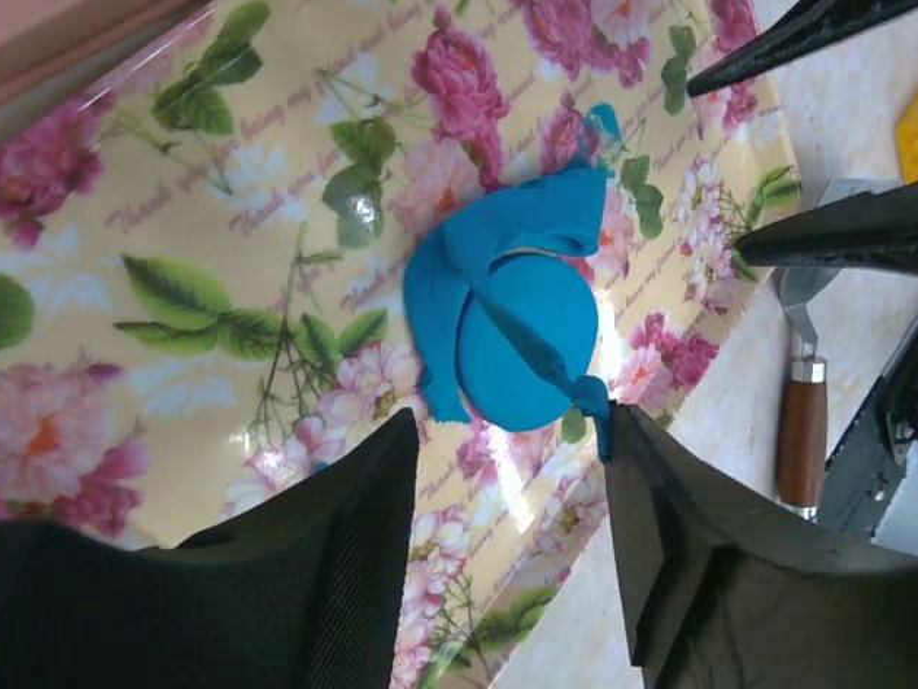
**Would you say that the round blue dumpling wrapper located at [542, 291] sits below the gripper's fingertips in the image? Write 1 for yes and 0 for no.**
0

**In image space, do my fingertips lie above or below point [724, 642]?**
above

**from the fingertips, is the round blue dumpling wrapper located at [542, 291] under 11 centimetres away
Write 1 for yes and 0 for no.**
1

